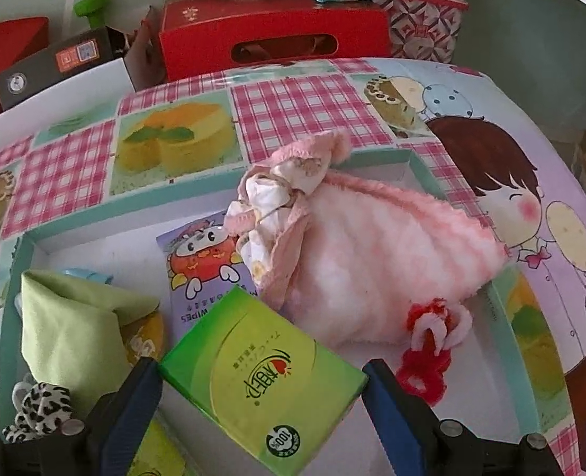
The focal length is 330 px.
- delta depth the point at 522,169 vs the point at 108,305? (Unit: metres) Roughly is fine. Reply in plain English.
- The gap is 0.11m.
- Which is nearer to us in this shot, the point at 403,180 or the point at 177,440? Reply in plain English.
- The nearer one is the point at 177,440.
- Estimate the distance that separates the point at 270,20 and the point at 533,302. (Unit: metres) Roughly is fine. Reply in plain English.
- I get 0.44m.
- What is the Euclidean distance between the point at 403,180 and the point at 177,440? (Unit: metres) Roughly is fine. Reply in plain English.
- 0.22m or so.
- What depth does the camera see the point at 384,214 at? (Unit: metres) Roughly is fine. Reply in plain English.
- Looks like 0.17m.
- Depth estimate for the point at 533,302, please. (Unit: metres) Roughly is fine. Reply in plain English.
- Roughly 0.18m from the viewpoint.
